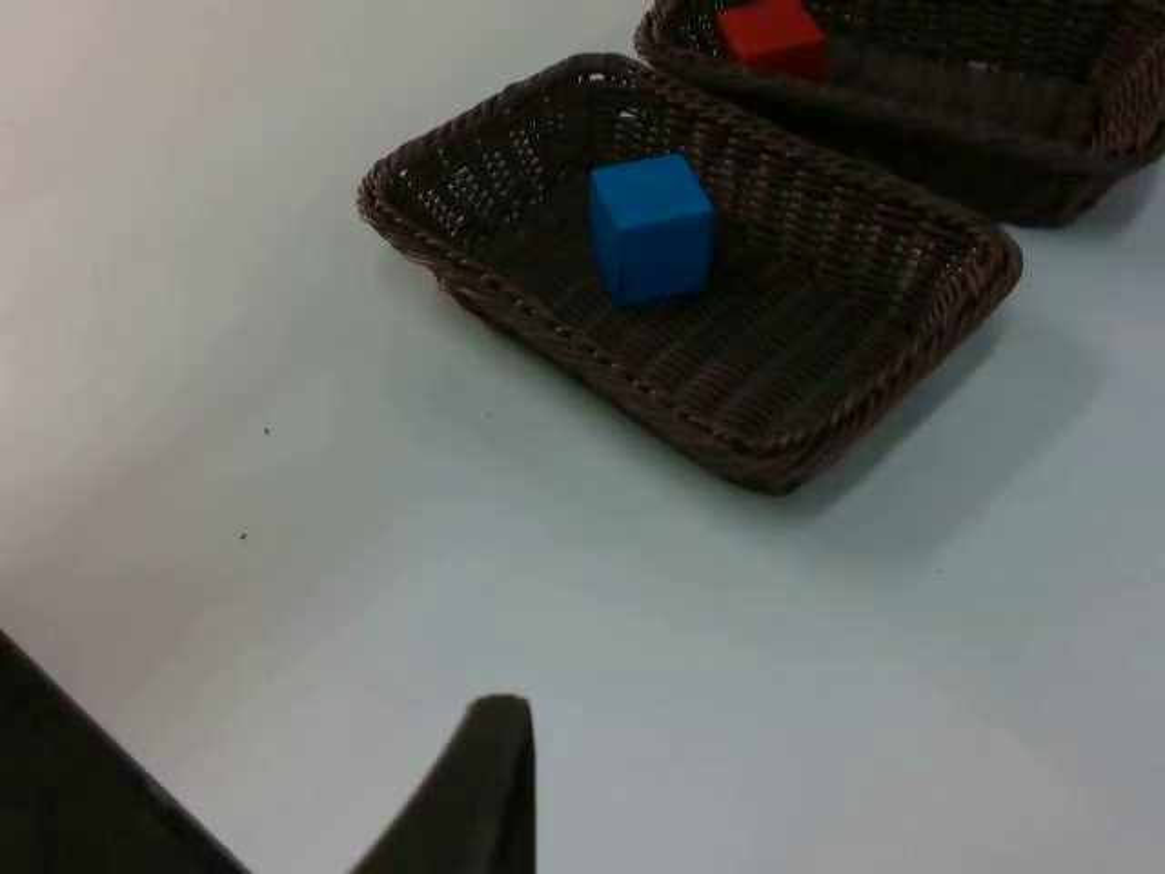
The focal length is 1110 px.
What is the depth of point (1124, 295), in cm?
57.7
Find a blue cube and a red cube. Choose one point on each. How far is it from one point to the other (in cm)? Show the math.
Blue cube: pixel (650, 226), depth ≈ 53.3 cm
Red cube: pixel (770, 35), depth ≈ 63.3 cm
Gap in the image plane ≈ 14.9 cm
Depth gap = 63.3 - 53.3 = 10.0 cm
Total distance = √(gap in the image plane² + depth gap²) = √(14.9² + 10.0²) = 17.9 cm
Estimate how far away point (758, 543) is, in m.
0.48
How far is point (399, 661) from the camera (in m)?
0.45
